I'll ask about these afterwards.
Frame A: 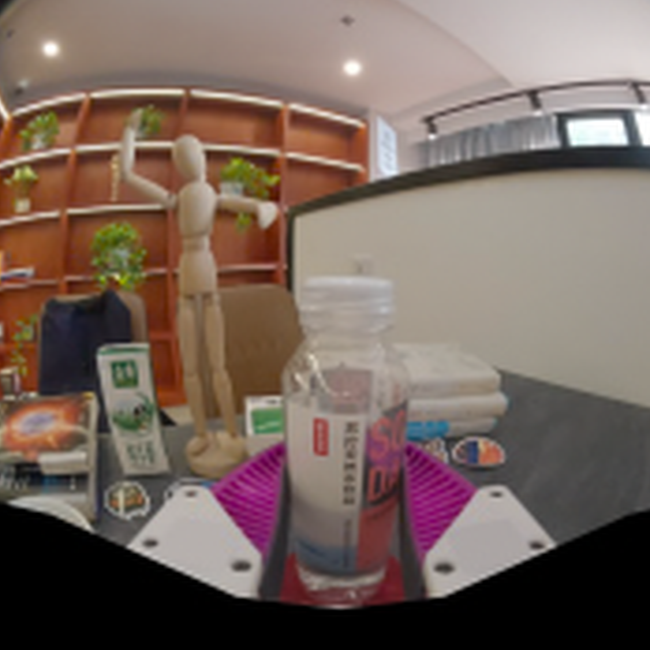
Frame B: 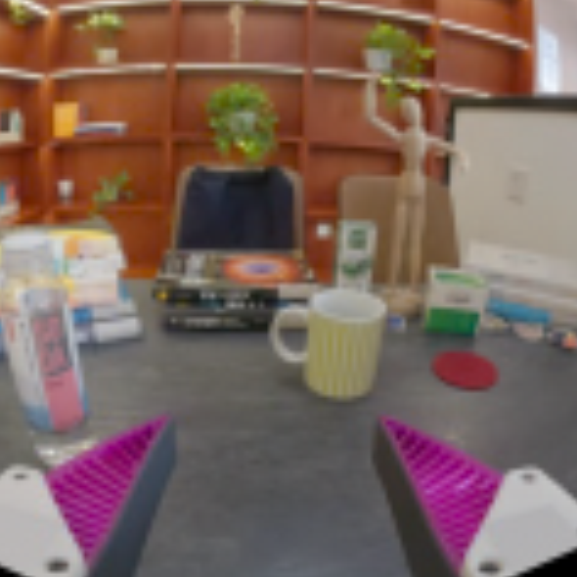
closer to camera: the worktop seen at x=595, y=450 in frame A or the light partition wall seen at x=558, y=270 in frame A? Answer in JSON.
{"result": "worktop"}
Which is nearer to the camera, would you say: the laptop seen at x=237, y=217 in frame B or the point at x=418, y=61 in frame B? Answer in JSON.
{"result": "laptop seen at x=237, y=217 in frame B"}
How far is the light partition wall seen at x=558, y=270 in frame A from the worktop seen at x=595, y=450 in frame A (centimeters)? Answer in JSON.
{"result_cm": 33.4}
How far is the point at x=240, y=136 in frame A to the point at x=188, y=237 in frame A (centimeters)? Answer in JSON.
{"result_cm": 241.6}
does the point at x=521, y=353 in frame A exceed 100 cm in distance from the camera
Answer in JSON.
{"result": false}
